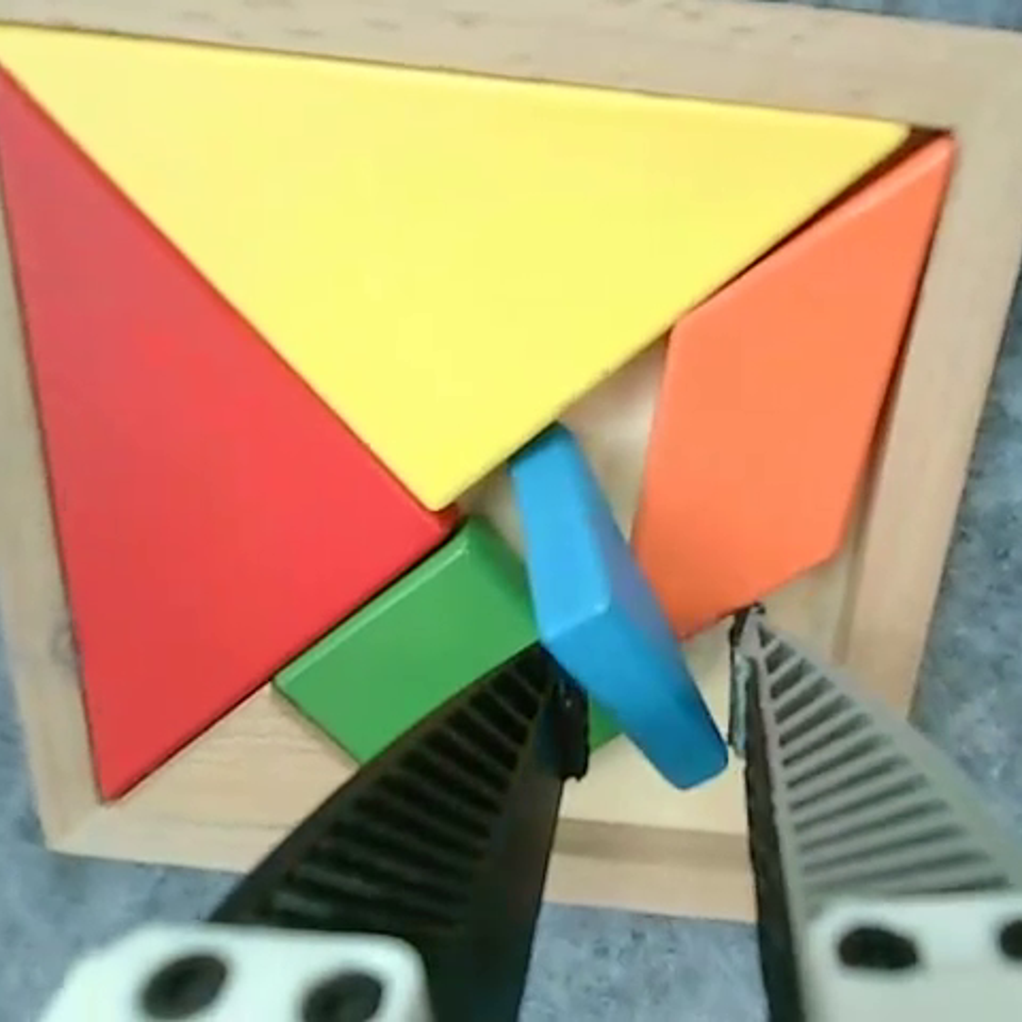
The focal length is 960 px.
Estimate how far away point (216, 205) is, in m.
0.105
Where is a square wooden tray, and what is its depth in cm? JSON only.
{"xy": [650, 846], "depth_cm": 14.9}
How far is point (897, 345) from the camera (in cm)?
10.9
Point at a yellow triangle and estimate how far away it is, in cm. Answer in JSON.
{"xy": [456, 245], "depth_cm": 10.6}
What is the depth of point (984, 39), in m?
0.097
